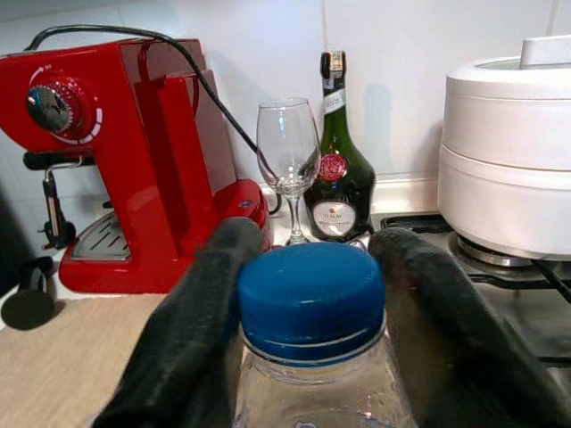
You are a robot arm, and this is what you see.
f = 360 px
Range to the dark green bottle at pixel 336,174?
Its depth is about 451 millimeters.
distance camera the blue cap at pixel 310,300
It's roughly 66 millimeters from the lens.
I need to know which is nearer the camera, the point at 377,269 or the white pot at pixel 507,170.
The point at 377,269 is nearer.
distance from camera to the point at 297,156?
About 429 millimeters.
I want to know how far the point at 455,202 is from the camera.
The depth is 374 millimeters.
Can you tell how far the point at 530,86 is from the camera?
Depth: 277 millimeters.
Which is nearer to us in this shot, the point at 330,354 or the point at 287,56?
The closer one is the point at 330,354.
